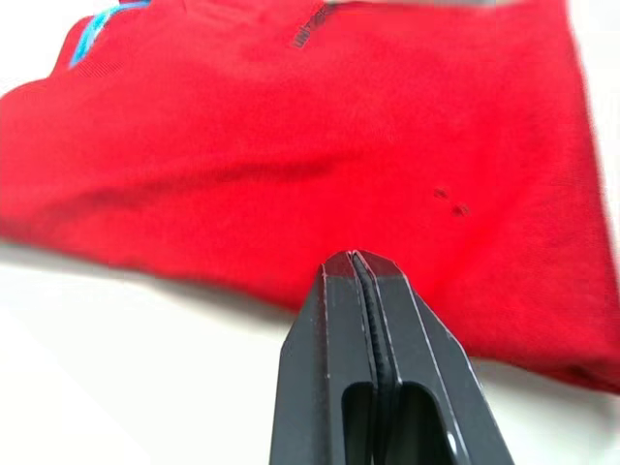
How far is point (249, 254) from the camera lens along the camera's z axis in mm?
107

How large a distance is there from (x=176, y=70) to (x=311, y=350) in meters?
0.135

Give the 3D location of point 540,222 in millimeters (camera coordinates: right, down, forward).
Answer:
(58, -2, 96)

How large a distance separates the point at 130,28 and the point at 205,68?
0.188 ft

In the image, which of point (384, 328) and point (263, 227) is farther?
point (263, 227)

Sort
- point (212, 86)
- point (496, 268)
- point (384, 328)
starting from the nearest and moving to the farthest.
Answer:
point (384, 328)
point (496, 268)
point (212, 86)

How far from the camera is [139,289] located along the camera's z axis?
0.372ft

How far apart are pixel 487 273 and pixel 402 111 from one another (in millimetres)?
62

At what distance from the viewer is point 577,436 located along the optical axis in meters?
0.084

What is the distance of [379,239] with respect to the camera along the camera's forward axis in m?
0.104

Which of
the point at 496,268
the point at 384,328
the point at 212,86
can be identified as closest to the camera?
the point at 384,328

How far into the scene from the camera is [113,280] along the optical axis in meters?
0.116

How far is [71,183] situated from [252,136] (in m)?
0.062

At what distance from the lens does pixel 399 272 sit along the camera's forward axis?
0.074 m

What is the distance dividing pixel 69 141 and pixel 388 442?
0.143m

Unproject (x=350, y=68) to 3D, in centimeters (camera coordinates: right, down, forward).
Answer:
(1.5, -6.0, 13.9)

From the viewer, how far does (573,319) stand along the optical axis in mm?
83

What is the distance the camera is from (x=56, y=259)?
0.401 ft

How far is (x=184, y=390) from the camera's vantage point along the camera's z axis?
0.321 feet

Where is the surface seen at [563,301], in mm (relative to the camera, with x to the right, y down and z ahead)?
(57, 16, 85)

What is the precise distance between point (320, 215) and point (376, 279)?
42 mm
